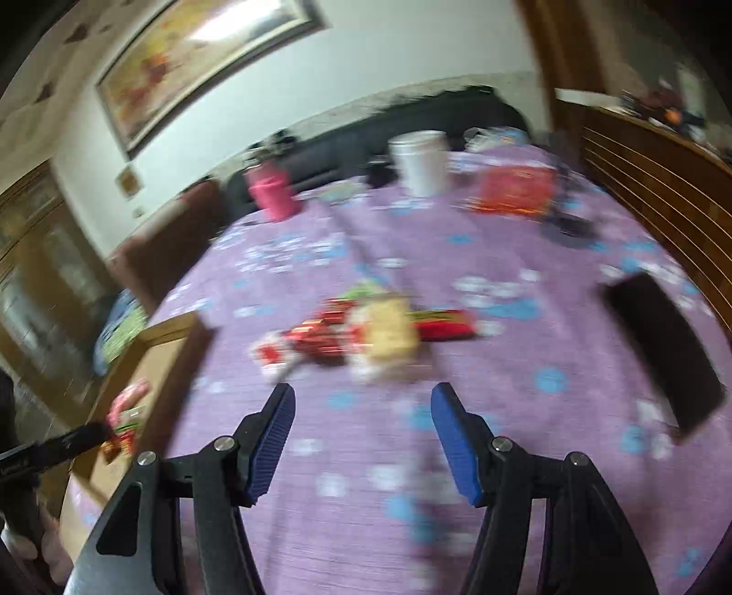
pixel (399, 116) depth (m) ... 1.224
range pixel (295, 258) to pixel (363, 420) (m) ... 0.304
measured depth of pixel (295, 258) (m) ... 0.433
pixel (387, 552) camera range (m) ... 0.125
